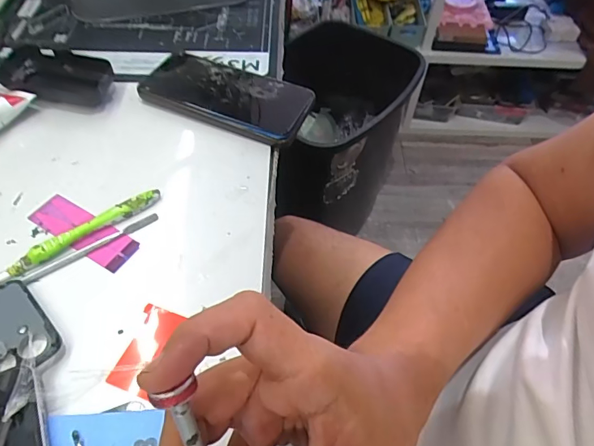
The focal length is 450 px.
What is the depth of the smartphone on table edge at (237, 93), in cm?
46.3
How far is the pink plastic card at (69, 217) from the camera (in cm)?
37.0
